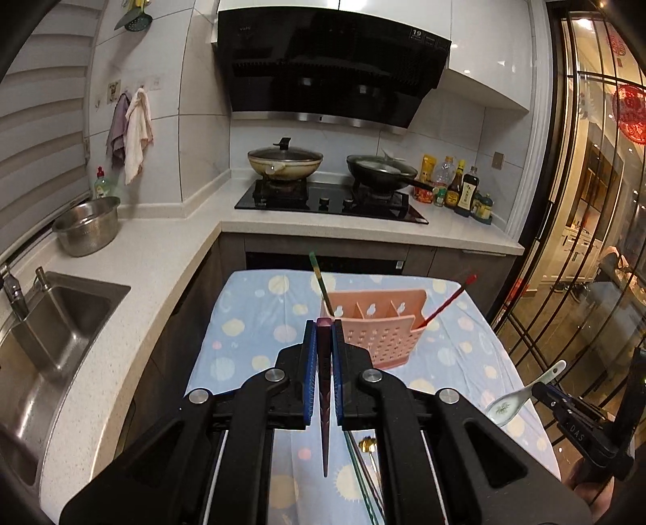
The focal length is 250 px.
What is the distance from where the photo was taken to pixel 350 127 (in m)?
1.15

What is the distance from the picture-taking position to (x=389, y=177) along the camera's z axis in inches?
36.47

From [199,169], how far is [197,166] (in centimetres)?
2.2

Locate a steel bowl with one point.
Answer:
(87, 228)

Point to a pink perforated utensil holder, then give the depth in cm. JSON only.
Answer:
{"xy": [378, 335], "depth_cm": 36.2}

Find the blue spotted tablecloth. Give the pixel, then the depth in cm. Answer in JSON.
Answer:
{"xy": [259, 315], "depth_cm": 50.7}

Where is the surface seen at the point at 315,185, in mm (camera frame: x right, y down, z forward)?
(-39, -376, 1180)

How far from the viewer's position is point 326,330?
4.66 inches

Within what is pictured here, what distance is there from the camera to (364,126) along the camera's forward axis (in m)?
1.10

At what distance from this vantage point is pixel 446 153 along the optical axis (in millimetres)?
1230

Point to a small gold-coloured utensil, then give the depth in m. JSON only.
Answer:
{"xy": [368, 444], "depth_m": 0.291}

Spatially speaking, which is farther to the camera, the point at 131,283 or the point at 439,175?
the point at 439,175

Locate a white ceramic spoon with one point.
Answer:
(521, 398)

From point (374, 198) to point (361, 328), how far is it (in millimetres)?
812

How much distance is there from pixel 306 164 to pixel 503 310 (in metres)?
1.24

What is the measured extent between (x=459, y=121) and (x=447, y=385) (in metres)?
1.40

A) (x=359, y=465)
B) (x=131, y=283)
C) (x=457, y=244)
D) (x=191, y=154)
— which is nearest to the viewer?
(x=359, y=465)

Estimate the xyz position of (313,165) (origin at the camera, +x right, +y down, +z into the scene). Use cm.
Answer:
(-4.1, -38.2, 93.0)

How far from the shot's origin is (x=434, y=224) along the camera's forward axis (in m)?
0.95

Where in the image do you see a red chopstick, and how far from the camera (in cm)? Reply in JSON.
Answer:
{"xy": [448, 301], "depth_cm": 37.4}

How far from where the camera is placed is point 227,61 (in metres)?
0.68

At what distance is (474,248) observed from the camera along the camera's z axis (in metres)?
0.88
